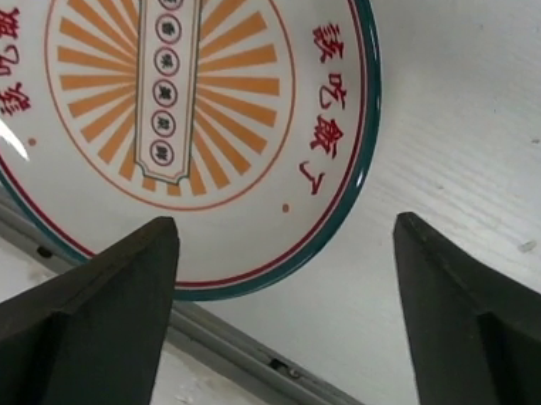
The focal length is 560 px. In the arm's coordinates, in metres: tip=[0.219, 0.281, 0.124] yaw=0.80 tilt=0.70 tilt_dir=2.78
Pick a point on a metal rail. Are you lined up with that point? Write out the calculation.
Metal rail: at (317, 391)
Spot straight below the gripper: (355, 156)
Offset right in the image ≈ -0.025 m
Offset up in the image ≈ -0.135 m
Image right, in the arm's axes = (cos(yaw), sin(yaw)) = (cos(0.80), sin(0.80)) = (0.697, 0.717)
Image up, in the arm's axes = (-sin(yaw), cos(yaw)) = (-0.717, 0.697)
Move = offset right × image right + offset up × image up = -0.025 × (0.697, 0.717) + (-0.135) × (-0.717, 0.697) = (0.079, -0.112) m
New position = tip + move = (0.219, 0.281) + (0.079, -0.112) = (0.298, 0.169) m
Length of the move = √(0.079² + (-0.112)²) = 0.137 m
Lined up (within 0.02 m)? 0.137 ≥ 0.02, so no
